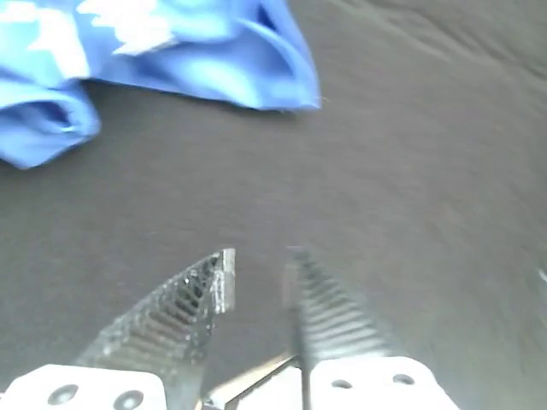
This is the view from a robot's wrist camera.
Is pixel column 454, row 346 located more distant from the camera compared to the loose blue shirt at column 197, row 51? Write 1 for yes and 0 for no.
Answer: 1
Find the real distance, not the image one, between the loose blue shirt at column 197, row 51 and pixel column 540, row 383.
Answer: About 31 cm.
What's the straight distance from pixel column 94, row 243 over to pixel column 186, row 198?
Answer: About 7 cm.
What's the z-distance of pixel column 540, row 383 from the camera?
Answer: About 26 cm.
